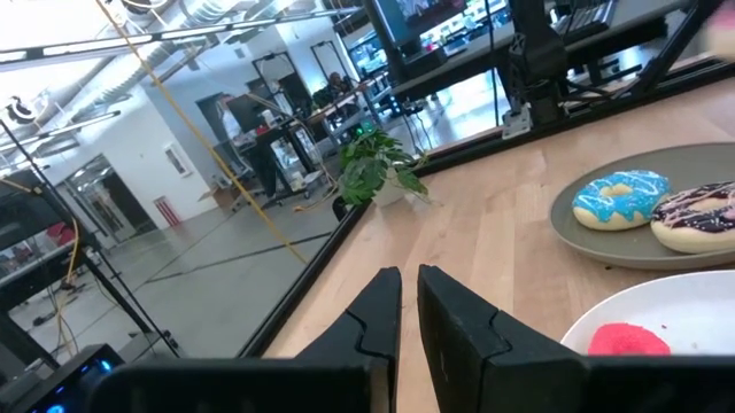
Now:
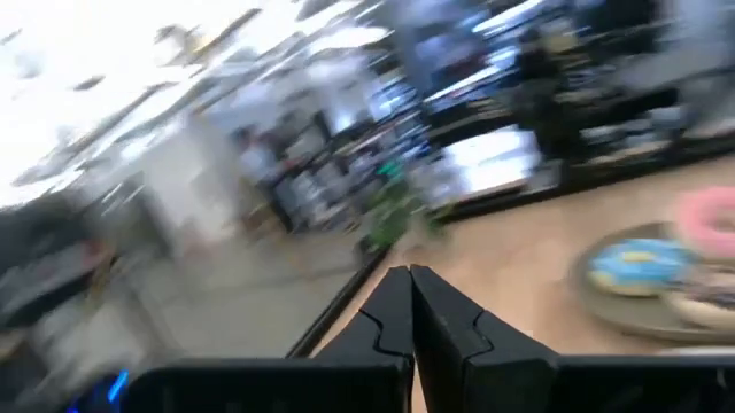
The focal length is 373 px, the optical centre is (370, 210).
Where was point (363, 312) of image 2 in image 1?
on the gripper
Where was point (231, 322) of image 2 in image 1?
[216, 296]
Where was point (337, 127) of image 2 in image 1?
[307, 92]
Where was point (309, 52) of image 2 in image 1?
[274, 10]
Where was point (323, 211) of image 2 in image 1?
[300, 179]
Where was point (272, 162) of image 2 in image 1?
[243, 131]
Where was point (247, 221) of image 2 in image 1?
[224, 193]
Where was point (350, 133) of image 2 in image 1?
[321, 97]
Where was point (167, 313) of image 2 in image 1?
[149, 292]
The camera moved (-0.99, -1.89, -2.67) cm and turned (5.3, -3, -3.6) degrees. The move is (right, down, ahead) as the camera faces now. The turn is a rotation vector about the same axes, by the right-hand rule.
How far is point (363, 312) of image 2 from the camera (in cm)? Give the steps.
In image 1: it moves with the camera, so can't triangulate
Estimated depth ≈ 7.4 cm
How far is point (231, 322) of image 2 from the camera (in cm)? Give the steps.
In image 1: (216, 296)
Lens distortion: small
Corrected for the turn = (216, 296) rotated by (-5.3, 3, 3.6) degrees = (229, 322)
Shift in x = 229 − 231 = -2 px, too small to triangulate
Estimated depth ≈ 285.8 cm
